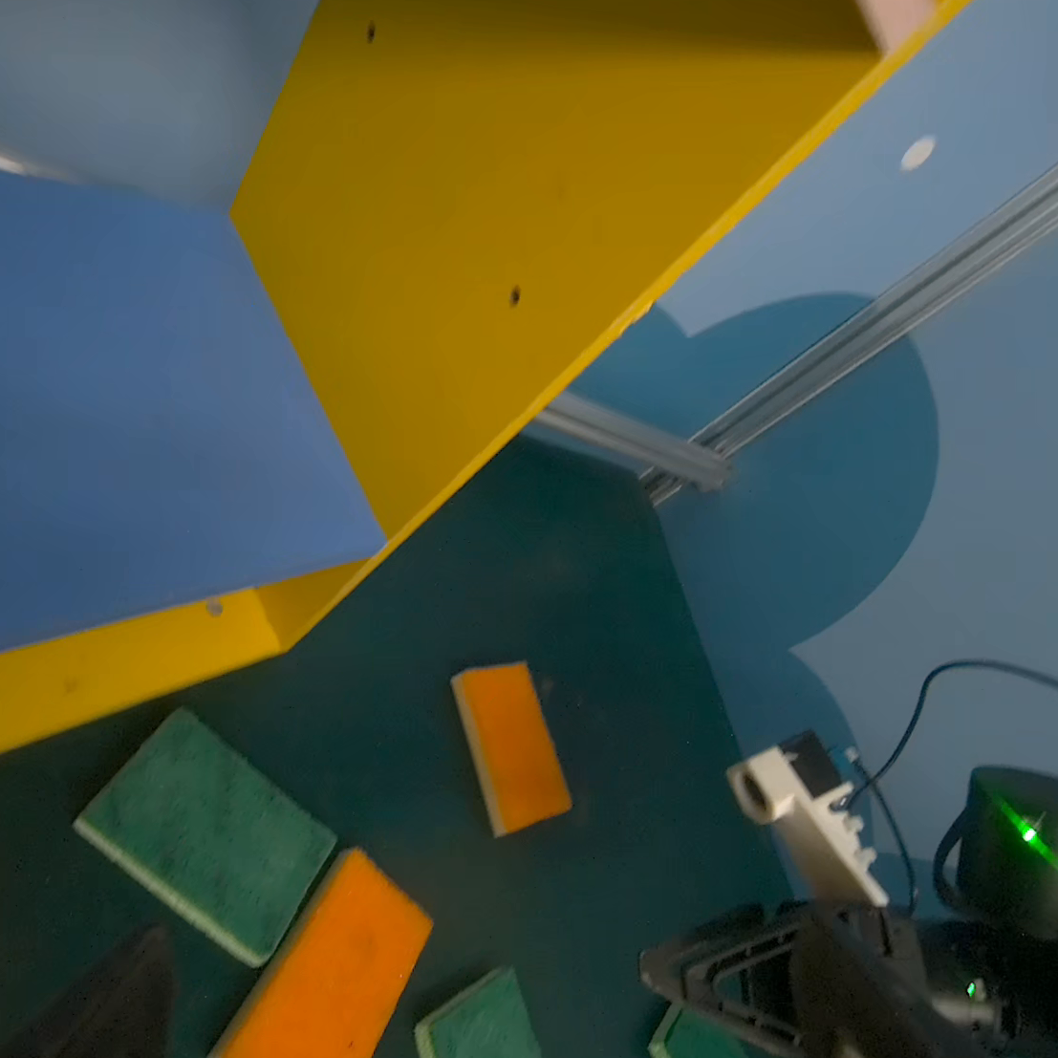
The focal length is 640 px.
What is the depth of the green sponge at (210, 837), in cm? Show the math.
Physical size: about 11.5 cm
Edges: (125, 764), (296, 910)
Size in the image = sqrt((296 - 125)^2 + (910 - 764)^2) = 225 px
Depth = focal length * physical size / size in the image = 640 * 11.5 / 225 = 32.7 cm
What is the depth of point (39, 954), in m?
0.291
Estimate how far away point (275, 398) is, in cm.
32.3
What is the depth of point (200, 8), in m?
0.345
